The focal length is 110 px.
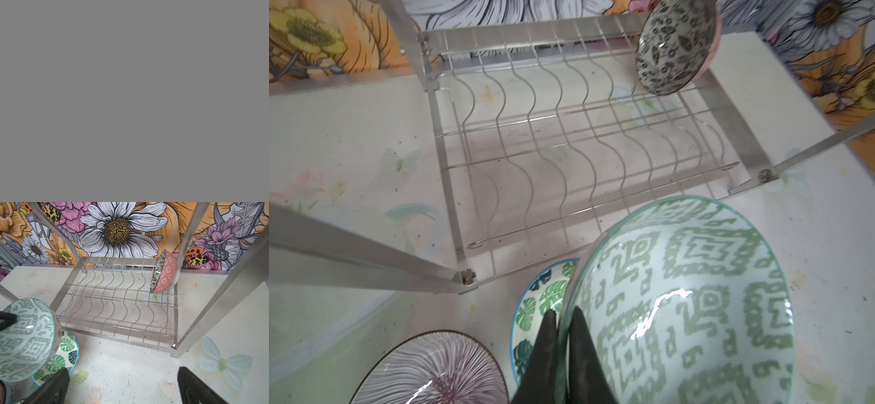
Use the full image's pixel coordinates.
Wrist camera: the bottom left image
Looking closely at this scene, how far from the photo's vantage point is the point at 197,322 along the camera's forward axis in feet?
0.527

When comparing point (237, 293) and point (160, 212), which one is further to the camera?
point (160, 212)

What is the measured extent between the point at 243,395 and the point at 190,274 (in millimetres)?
343

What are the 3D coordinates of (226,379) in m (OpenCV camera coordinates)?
(0.204, 0.160, 0.268)

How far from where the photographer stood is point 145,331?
336mm

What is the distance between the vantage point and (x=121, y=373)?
278 millimetres

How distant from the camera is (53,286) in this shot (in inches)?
18.42

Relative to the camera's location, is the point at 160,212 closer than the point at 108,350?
No

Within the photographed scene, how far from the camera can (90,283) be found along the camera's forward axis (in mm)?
463

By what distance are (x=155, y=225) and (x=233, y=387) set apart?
17.67 inches

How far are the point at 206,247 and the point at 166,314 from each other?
0.259m

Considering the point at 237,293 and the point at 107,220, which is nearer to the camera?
the point at 237,293

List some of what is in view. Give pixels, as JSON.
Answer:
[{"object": "dish rack", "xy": [145, 345]}]

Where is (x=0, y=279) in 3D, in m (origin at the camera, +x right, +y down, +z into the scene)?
(-0.728, -0.124, 0.545)

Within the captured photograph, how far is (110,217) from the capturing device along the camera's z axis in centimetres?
38.4

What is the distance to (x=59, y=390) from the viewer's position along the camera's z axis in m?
0.071

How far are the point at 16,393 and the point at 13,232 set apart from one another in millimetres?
624

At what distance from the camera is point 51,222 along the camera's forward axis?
30.8 centimetres
